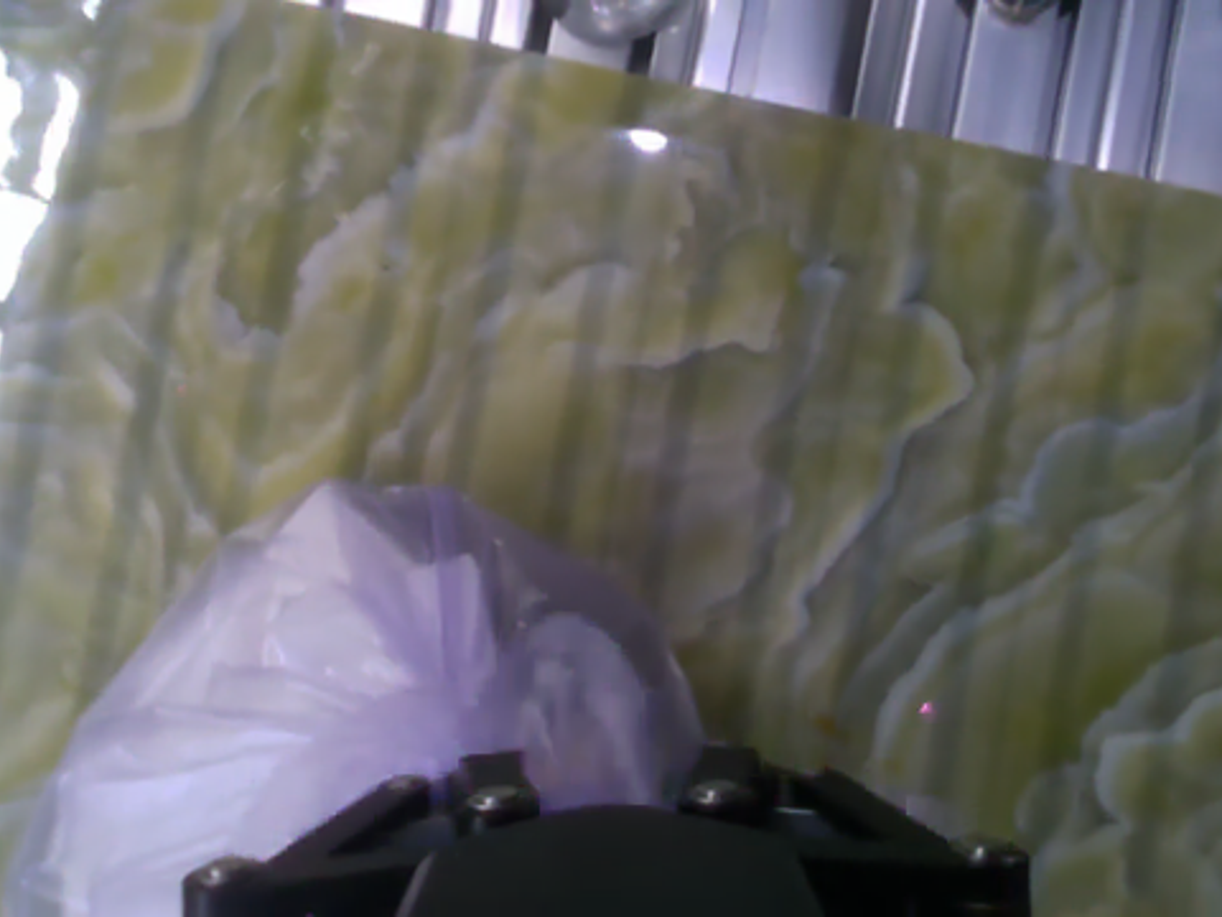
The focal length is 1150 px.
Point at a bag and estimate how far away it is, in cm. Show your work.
Location: (385, 640)
Edges: (71, 739), (642, 609)
Apparent size = √((642 − 71)² + (739 − 609)²) = 586 px
Actual size ≈ 19.3 cm
Distance from the camera = focal length × actual size / apparent size = 1150 × 19.3 / 586 = 37.9 cm
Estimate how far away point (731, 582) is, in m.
0.439
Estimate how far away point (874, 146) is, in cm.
44.7
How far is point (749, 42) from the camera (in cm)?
44.8
